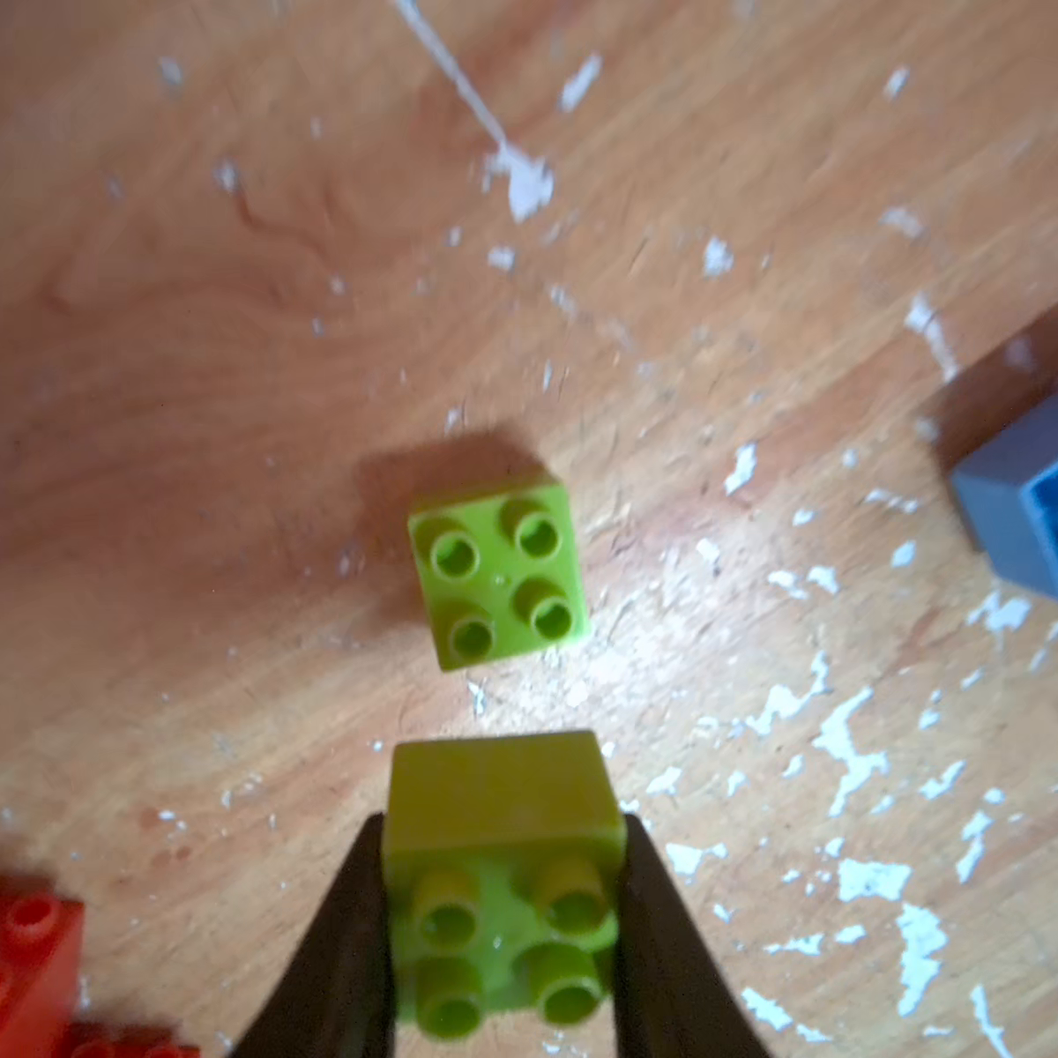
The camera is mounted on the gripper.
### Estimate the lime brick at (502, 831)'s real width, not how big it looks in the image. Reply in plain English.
From the image, the width of the lime brick at (502, 831) is estimated at 3.1 cm.

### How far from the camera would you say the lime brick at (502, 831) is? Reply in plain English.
The lime brick at (502, 831) sits 7.9 cm from the camera.

